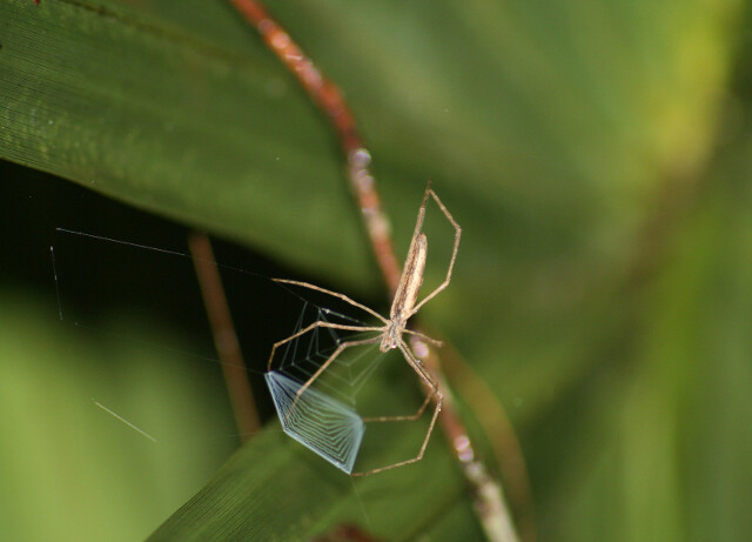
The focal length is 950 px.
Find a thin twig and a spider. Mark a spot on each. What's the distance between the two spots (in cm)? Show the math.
Thin twig: pixel (223, 335), depth ≈ 19.4 cm
Spider: pixel (393, 325), depth ≈ 20.2 cm
Offset across the image ≈ 3.5 cm
Depth offset = 20.2 − 19.4 = 0.8 cm
Distance = √(offset across the image² + depth offset²) = √(3.5² + 0.8²) = 3.6 cm
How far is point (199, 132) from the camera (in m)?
0.154
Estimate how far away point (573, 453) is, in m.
0.180
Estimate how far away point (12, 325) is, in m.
0.180
